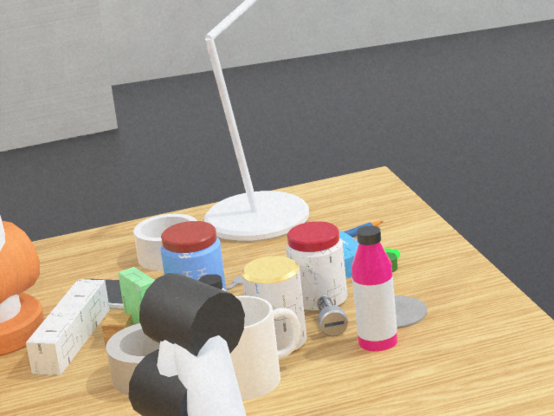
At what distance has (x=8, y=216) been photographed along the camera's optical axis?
4353 mm

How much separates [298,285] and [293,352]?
90 millimetres

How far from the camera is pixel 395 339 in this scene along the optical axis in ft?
6.316

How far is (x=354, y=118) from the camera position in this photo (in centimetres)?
480.3

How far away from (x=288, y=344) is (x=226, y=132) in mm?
2950

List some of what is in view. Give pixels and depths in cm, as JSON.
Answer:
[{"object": "box", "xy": [67, 328], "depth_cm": 196.6}, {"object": "jar", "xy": [318, 262], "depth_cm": 199.8}]

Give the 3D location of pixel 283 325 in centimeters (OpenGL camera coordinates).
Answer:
(0.8, -14.8, -191.4)

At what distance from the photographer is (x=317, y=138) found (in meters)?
4.674

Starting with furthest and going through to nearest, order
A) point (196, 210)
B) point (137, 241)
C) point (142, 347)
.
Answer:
point (196, 210) → point (137, 241) → point (142, 347)

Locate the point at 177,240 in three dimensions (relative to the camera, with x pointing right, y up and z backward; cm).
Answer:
(-13.1, -4.3, -200.5)

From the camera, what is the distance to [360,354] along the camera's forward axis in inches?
75.38

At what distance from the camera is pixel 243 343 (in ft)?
5.945

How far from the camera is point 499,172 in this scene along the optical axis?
4.278m

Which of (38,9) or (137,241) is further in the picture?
(38,9)

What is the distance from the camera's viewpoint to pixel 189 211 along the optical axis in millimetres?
2399

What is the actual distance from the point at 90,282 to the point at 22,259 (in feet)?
0.359

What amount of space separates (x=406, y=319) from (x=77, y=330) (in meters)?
0.433

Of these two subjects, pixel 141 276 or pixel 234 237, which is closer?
pixel 141 276
